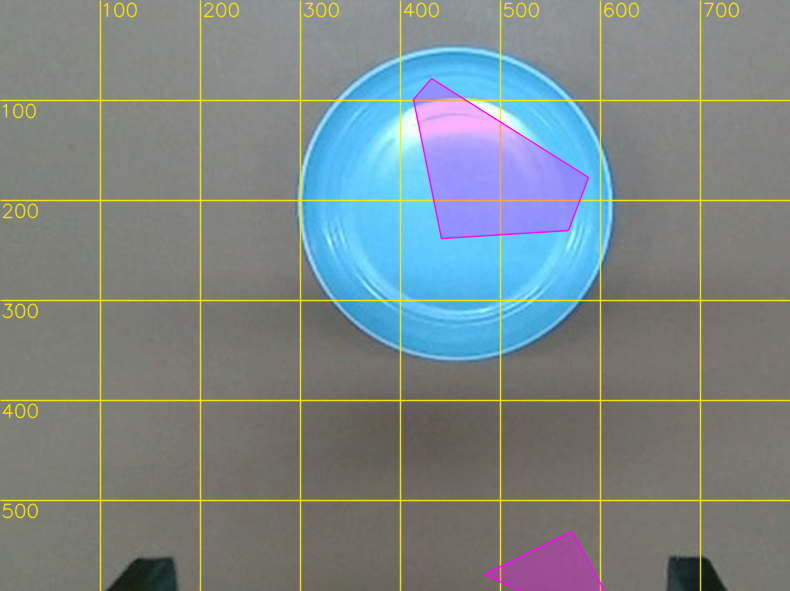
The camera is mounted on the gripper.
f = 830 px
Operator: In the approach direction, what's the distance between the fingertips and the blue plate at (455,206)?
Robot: 38.7cm.
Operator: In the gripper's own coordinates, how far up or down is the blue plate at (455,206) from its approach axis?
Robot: 6.5cm up.
